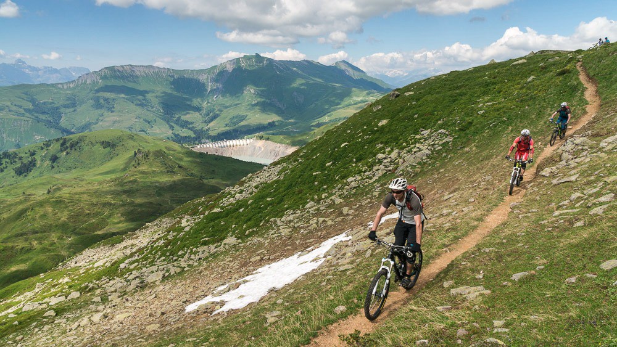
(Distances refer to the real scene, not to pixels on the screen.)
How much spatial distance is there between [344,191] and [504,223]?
76.1 ft

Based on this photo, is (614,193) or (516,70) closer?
(614,193)

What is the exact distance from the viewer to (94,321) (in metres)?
30.3

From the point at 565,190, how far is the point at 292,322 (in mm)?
16774

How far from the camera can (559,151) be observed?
2203cm

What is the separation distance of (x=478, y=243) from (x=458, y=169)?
18001mm

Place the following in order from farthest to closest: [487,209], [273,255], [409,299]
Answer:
[273,255]
[487,209]
[409,299]

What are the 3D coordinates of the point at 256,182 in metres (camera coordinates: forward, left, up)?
(61.94, 11.60, -1.92)

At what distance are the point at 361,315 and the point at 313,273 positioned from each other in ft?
28.7

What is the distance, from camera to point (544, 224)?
13547 mm

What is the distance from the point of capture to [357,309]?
11688 mm

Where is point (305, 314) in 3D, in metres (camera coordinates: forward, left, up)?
(12.62, 0.13, -6.41)

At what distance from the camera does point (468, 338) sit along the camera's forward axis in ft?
25.9

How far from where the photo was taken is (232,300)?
2170 centimetres

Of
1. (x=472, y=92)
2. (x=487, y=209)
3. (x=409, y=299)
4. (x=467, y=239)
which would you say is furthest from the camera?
(x=472, y=92)

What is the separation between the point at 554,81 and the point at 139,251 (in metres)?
76.0

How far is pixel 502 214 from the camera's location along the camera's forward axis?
17.2 m

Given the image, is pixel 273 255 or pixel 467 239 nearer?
pixel 467 239

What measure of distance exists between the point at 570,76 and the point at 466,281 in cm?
4554

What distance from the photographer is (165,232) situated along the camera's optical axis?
60719 millimetres

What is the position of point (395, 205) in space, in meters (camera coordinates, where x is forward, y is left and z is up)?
(11.33, -3.55, -1.31)

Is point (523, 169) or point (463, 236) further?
point (523, 169)

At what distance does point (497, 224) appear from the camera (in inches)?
637
